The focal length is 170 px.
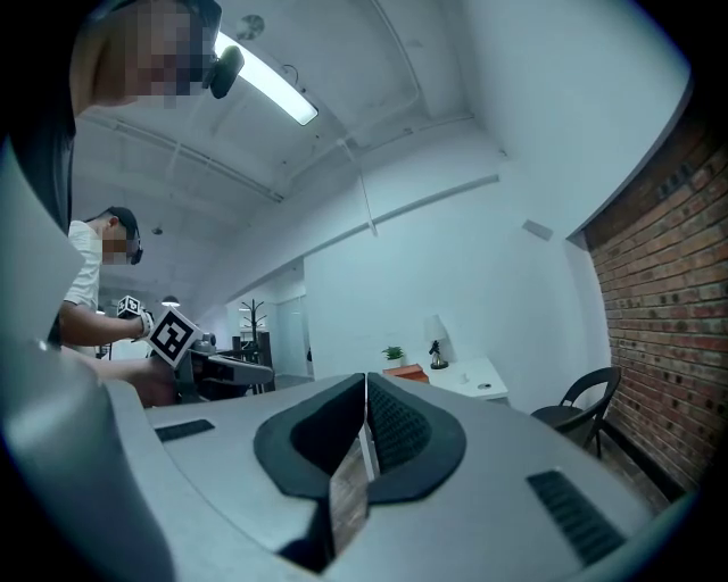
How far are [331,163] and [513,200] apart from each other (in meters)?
2.28

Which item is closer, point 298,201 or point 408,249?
point 408,249

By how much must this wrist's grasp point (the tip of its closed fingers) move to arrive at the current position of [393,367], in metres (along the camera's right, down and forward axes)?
(0.231, 0.563, 1.188)

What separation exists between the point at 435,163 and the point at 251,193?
3026mm

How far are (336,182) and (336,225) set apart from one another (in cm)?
69.9

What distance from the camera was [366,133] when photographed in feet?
5.47

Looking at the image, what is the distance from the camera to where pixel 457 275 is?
4.157 feet

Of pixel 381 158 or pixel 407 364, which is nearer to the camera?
pixel 407 364

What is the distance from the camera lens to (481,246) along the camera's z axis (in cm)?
119.4

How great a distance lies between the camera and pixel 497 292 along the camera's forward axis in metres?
1.10

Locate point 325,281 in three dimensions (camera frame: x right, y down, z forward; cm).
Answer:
(-45.3, -11.0, 195.3)

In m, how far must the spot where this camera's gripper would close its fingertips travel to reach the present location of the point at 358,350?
1.60

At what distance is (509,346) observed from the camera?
1005mm

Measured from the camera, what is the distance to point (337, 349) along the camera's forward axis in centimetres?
174.9

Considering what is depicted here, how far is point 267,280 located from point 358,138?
2.62 metres

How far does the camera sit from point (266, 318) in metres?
4.80

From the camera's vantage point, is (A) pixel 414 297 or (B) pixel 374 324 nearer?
(A) pixel 414 297

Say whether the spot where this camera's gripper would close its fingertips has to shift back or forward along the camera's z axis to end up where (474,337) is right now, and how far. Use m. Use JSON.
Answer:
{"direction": "forward", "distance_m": 1.036}

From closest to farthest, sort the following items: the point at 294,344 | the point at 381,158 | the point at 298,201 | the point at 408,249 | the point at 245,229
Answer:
the point at 408,249, the point at 381,158, the point at 298,201, the point at 245,229, the point at 294,344

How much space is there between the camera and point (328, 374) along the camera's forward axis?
5.798ft

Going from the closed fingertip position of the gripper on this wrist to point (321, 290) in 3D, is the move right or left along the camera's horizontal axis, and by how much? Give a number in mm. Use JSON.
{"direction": "left", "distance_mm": 503}

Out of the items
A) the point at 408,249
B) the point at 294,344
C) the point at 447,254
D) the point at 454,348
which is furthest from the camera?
the point at 294,344

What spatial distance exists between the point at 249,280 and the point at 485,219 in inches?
141.98

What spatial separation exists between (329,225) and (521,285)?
2010 millimetres

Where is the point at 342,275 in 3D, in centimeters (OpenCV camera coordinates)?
(-23.8, -16.4, 183.7)

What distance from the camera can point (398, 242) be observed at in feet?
5.12

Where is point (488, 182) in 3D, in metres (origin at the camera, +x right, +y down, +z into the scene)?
(1.106, -0.972, 1.188)
